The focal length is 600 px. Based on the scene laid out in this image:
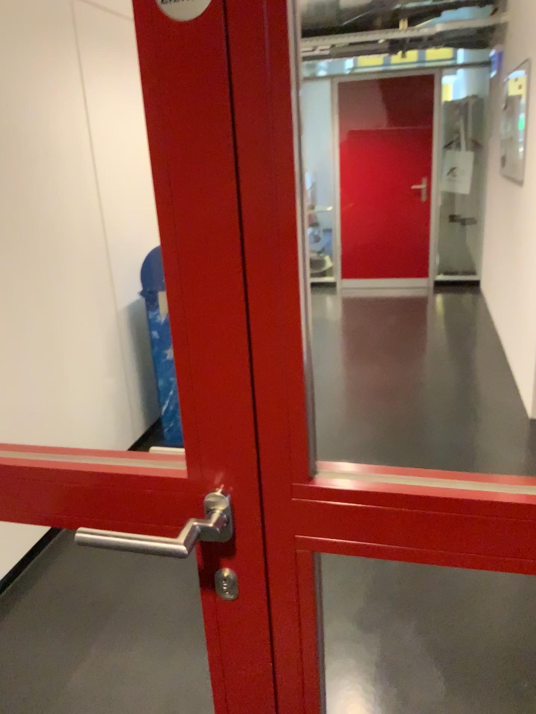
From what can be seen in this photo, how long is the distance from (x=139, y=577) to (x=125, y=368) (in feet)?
3.84

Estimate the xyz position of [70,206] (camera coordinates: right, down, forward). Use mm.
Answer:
(-844, -630, 2539)

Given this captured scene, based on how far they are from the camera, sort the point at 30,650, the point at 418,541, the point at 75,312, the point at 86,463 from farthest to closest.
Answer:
1. the point at 75,312
2. the point at 30,650
3. the point at 86,463
4. the point at 418,541

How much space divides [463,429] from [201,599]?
94 cm

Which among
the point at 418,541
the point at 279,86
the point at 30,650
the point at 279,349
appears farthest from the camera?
the point at 30,650

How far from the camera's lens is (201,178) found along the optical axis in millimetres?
599

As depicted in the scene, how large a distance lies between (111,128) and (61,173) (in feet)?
1.68

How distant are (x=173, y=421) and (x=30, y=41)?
6.14 feet

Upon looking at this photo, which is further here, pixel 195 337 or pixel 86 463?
pixel 86 463

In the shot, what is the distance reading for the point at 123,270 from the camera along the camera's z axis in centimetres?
303

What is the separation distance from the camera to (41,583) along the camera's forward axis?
87.4 inches

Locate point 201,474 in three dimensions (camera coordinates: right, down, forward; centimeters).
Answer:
(-8, 14, 72)

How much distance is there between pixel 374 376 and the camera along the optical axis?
1.57 meters

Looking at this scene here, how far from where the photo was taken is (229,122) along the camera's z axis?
1.89ft

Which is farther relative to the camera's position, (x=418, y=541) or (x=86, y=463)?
(x=86, y=463)

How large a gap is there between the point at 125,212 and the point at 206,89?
8.38ft

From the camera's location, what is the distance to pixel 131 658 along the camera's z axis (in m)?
1.87

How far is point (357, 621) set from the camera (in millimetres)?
1942

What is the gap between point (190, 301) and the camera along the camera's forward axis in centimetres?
65

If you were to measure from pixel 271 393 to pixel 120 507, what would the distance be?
27cm

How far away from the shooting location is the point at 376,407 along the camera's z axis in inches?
62.3

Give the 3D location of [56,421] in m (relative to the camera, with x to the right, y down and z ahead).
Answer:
(-0.88, 0.27, 2.48)

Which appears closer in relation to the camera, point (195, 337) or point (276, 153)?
point (276, 153)
